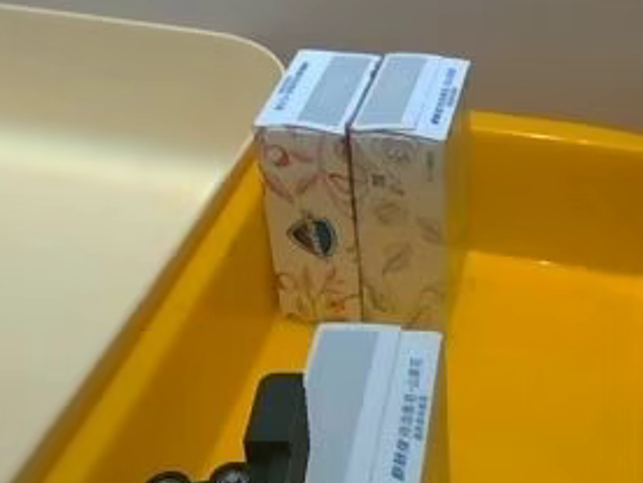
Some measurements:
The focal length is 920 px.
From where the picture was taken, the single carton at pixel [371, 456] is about 215 mm away.
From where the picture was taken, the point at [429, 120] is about 330 mm away.
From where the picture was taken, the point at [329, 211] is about 353 mm away.
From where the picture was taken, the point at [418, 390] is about 230 mm away.
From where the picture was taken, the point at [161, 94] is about 473 mm away.
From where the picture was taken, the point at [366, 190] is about 343 mm away.
